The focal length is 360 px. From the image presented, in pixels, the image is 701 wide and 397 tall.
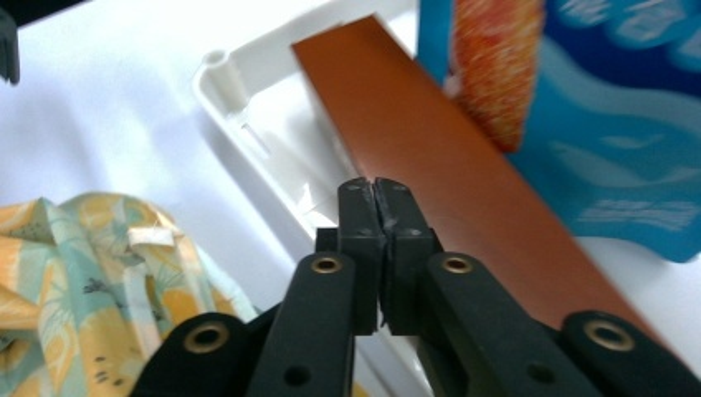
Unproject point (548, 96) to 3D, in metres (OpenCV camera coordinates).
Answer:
(0.068, -0.035, 0.121)

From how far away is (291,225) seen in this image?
0.617ft

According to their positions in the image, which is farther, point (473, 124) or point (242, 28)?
point (242, 28)

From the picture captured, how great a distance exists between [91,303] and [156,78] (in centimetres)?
22.4

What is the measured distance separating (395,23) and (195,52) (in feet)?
0.527

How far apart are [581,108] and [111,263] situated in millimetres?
169

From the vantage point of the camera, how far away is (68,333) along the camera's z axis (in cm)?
11.2

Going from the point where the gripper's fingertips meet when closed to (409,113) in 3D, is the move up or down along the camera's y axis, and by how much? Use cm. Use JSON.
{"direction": "up", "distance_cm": 4.4}

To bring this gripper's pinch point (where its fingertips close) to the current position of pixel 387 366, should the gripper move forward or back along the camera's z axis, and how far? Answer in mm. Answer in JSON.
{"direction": "forward", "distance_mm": 35}

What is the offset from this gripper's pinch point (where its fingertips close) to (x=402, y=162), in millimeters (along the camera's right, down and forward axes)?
(10, -21, 17)

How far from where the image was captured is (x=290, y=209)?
14.9 centimetres

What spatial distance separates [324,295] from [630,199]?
0.429ft

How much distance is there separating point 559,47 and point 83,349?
16.3cm

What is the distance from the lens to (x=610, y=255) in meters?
0.159

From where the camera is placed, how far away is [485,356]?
1.95 inches

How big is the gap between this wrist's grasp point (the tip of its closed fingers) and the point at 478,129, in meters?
0.067

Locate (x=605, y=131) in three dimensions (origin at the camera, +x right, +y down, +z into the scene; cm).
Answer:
(8.3, -2.2, 11.5)

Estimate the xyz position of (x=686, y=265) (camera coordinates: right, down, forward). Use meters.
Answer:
(0.145, 0.028, 0.153)

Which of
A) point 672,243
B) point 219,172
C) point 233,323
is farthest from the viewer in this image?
point 219,172

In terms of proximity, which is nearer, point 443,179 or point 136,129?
point 443,179

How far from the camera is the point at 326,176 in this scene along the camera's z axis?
7.96 inches

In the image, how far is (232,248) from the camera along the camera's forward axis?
186 mm

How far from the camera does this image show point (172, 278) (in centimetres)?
14.3

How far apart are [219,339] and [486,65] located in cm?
12.9

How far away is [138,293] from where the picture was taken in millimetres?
122

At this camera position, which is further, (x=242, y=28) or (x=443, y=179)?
(x=242, y=28)

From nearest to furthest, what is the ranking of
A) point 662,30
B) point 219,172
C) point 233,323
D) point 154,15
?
point 233,323, point 662,30, point 219,172, point 154,15
